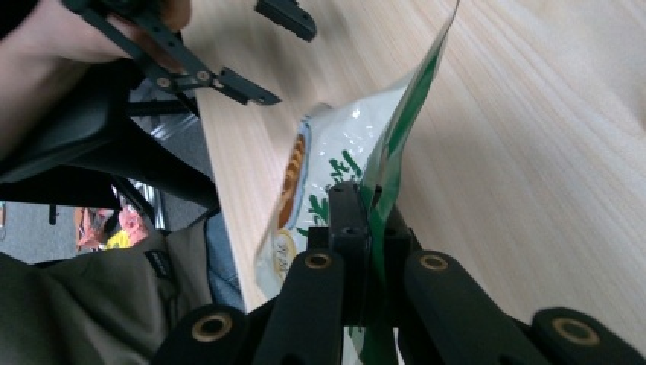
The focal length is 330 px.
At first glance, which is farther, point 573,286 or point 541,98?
point 541,98

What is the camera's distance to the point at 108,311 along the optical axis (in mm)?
320

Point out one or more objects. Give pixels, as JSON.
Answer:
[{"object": "snack pouch", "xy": [335, 163]}]

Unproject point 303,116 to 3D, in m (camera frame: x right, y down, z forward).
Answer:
(-0.013, -0.047, 0.238)

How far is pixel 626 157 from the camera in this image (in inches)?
5.79

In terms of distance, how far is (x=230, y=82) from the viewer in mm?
198

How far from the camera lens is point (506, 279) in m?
0.160

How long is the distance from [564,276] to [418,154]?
0.091 m

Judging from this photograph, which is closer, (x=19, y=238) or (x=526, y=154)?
(x=526, y=154)

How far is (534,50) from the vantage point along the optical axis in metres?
0.174

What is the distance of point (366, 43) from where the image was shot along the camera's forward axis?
0.227 metres

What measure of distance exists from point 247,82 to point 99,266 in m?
0.312

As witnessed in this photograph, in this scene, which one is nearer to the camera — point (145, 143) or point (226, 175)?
point (226, 175)

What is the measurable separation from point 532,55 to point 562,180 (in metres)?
0.069

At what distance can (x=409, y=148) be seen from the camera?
0.645 feet

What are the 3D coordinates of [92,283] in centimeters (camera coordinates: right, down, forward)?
(-24.4, 10.8, 34.8)

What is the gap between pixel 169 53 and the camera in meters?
0.192

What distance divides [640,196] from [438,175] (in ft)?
0.279
